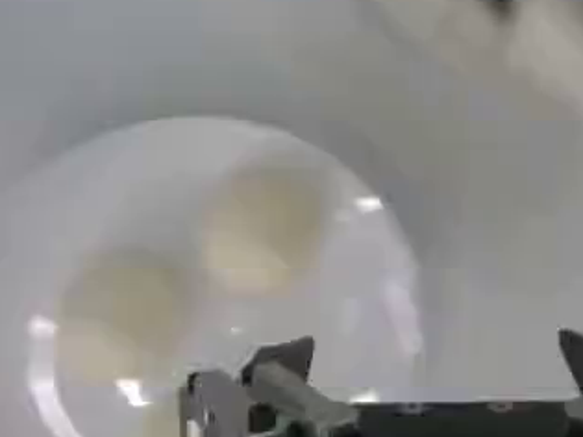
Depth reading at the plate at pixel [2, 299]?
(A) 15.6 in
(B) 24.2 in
A
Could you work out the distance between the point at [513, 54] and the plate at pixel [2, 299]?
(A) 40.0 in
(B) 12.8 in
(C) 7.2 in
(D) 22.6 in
B
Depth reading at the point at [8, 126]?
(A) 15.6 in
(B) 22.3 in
A
